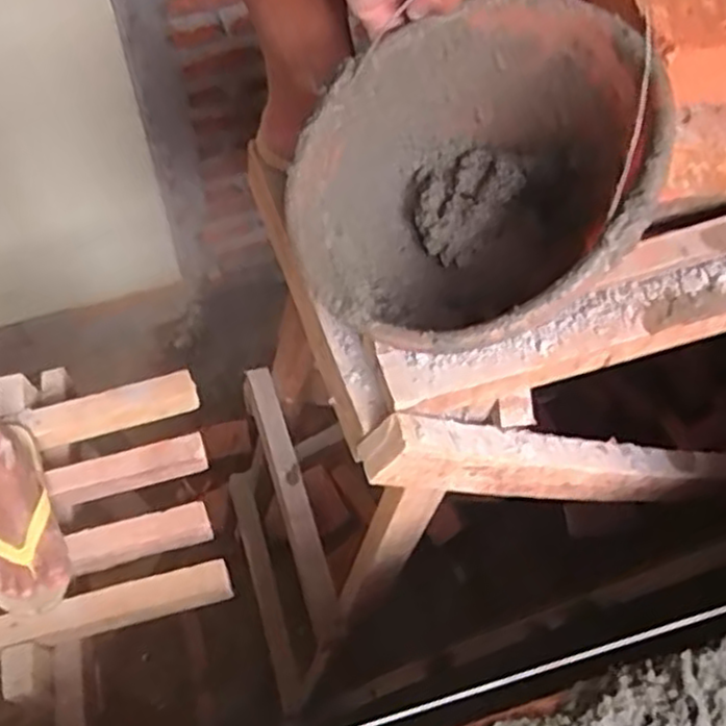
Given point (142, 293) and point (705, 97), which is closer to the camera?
point (705, 97)

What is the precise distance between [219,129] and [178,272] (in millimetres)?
424

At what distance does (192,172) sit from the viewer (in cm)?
187.8

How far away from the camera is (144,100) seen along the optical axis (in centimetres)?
169.1

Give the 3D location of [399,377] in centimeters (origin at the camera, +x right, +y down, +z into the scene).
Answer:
(2.9, 1.4, 65.0)

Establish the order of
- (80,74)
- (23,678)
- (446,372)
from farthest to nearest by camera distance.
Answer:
(80,74) → (23,678) → (446,372)

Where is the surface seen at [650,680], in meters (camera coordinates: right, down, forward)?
(0.224, 0.249, 0.597)

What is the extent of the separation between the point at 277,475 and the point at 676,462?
0.58m

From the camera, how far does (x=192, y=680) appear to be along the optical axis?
1.56 meters

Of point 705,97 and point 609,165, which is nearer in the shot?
point 609,165

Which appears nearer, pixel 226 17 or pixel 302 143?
pixel 302 143

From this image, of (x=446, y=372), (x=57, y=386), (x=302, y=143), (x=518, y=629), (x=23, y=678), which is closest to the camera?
(x=302, y=143)

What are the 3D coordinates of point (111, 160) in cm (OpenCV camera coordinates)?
(-72.5, -57.5, 222.7)

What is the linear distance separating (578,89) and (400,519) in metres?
0.46

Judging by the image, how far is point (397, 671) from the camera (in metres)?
1.52

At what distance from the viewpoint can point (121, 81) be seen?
2.17 meters

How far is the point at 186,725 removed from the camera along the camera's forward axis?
5.009 ft

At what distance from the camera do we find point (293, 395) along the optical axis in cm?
127.9

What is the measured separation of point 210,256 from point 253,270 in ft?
0.41

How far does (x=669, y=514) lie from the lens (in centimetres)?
191.7

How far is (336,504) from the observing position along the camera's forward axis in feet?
6.66

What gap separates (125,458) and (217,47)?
3.675 ft

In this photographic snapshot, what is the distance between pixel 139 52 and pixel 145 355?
902mm
